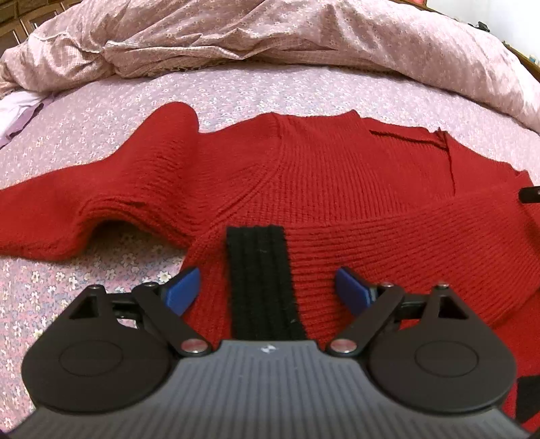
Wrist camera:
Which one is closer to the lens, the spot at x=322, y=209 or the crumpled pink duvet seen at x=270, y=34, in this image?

the spot at x=322, y=209

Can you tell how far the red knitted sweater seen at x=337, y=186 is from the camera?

8.2 inches

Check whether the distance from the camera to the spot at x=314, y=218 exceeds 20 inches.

no

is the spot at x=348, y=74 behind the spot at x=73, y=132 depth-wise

yes

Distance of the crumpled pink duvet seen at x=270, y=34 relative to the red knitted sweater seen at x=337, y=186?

13.4 inches

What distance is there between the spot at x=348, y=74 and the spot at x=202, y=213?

16.6 inches

